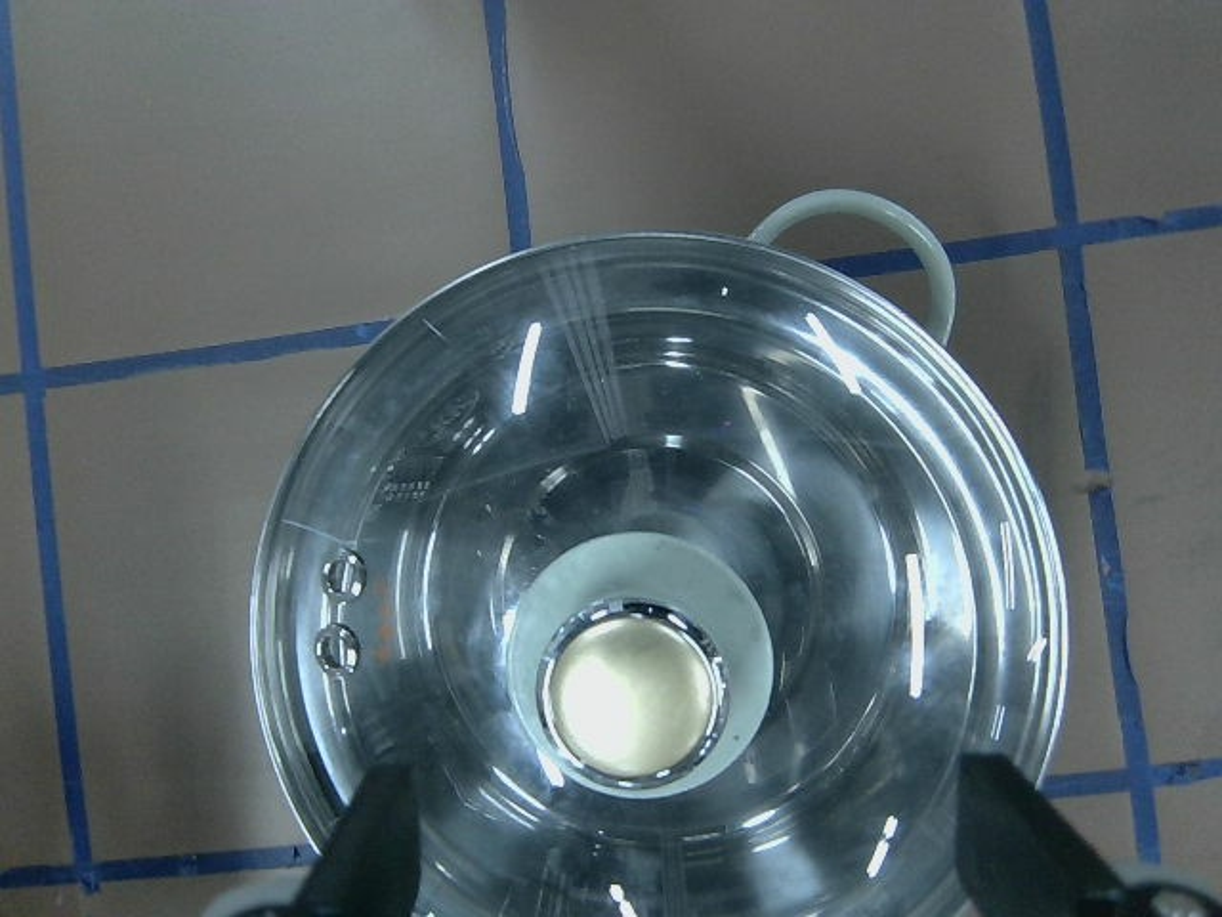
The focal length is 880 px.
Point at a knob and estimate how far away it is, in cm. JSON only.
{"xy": [634, 700], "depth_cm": 20.0}
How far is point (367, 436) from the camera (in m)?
0.280
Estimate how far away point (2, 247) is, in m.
0.425
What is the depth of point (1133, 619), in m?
0.382
